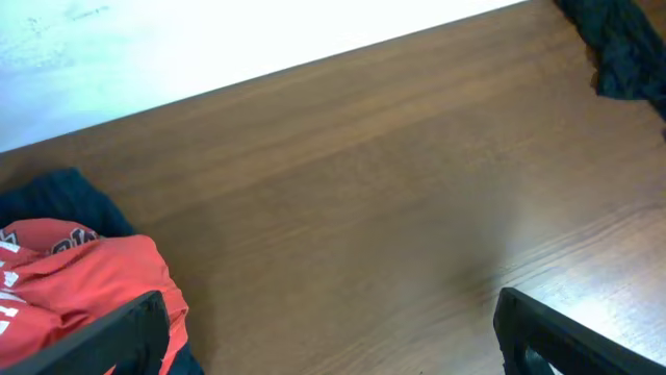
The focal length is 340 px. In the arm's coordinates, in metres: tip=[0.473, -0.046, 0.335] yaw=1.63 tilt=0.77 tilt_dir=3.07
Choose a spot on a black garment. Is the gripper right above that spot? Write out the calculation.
Black garment: at (58, 197)
Going straight down, the gripper lands at: (296, 298)
Error right in the picture ≈ -0.266 m
Error up in the picture ≈ 0.101 m
Picture right, in the arm's axes = (cos(yaw), sin(yaw)) = (cos(1.63), sin(1.63)) = (-0.059, 0.998)
Picture up, in the arm's axes = (-sin(yaw), cos(yaw)) = (-0.998, -0.059)
Move = error right * picture right + error up * picture up = -0.266 * (-0.059, 0.998) + 0.101 * (-0.998, -0.059) = (-0.085, -0.271) m
Target = tip + move = (0.473, -0.046) + (-0.085, -0.271) = (0.388, -0.317) m
Distance to move = sqrt((-0.085)^2 + (-0.271)^2) = 0.284 m
Lined up (within 0.02 m)? 0.284 >= 0.02, so no
